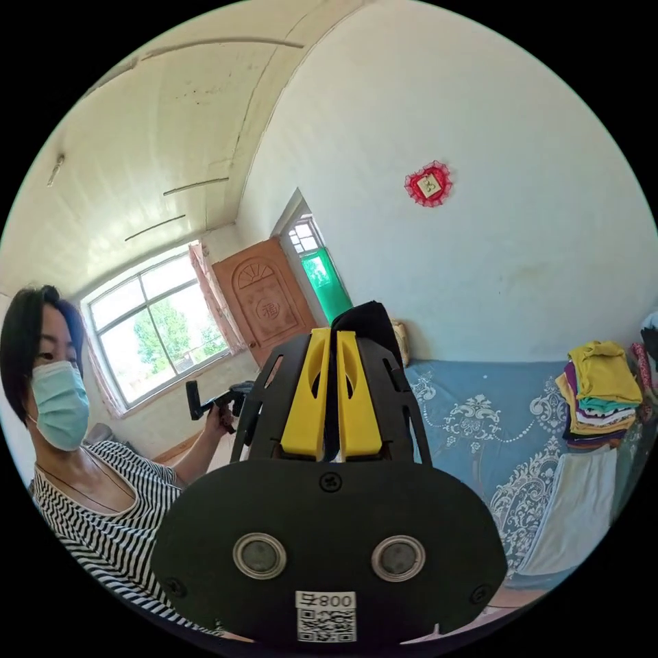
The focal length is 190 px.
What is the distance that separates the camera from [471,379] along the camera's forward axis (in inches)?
32.44

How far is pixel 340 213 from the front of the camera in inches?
48.76

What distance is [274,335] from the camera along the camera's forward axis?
2.289 meters

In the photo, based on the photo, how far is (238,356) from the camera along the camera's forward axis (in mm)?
2911

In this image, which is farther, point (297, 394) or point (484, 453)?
point (484, 453)

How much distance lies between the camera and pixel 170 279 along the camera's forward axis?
8.660 ft

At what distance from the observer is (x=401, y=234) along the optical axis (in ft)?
3.210

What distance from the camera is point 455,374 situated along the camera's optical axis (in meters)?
0.931

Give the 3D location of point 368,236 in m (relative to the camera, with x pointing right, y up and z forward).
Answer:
(0.269, 0.652, 1.170)

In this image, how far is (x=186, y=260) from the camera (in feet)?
9.062

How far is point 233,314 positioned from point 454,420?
7.584 feet

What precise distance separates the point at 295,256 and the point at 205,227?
6.282 ft

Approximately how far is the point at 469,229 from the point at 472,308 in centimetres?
40.0

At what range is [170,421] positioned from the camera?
235.7 cm

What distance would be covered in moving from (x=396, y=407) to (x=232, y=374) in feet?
10.692

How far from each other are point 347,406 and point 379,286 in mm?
1321

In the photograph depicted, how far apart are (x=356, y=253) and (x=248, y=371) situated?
2530 mm

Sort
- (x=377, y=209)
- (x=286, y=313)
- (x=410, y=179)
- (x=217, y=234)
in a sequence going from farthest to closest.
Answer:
(x=217, y=234)
(x=286, y=313)
(x=377, y=209)
(x=410, y=179)

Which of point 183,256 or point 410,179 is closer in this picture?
point 410,179

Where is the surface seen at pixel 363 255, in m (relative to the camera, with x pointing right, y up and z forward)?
(0.250, 0.559, 1.273)

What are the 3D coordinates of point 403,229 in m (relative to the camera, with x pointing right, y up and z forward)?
(0.430, 0.599, 0.958)

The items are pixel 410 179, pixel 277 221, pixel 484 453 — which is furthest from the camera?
pixel 277 221

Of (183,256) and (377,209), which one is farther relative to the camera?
(183,256)
